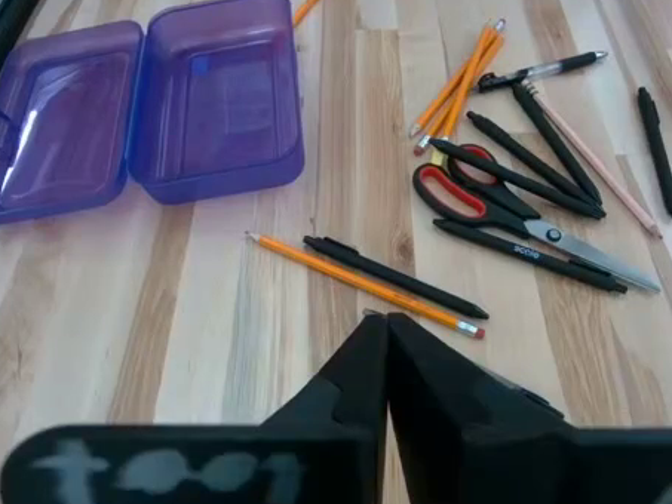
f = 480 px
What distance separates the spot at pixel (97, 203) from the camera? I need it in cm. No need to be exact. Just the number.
38
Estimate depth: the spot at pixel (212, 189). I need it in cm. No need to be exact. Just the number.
37
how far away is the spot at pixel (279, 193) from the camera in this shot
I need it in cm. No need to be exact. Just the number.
39
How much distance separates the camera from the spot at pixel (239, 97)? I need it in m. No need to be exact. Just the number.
0.45
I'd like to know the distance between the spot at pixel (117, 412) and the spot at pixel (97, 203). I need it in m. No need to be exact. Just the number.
0.17
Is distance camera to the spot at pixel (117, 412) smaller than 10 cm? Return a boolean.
false
